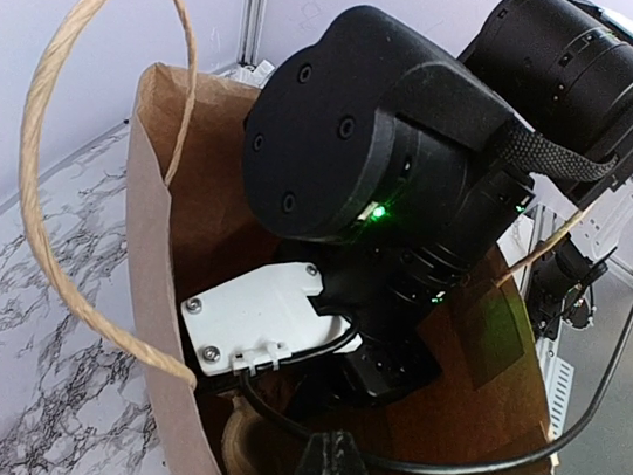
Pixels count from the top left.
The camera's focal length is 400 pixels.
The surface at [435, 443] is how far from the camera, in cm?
21.2 cm
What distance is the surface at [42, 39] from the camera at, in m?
0.417 m
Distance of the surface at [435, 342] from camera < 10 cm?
Nope
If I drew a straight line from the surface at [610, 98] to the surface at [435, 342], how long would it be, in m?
0.169 m
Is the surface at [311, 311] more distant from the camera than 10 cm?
Yep
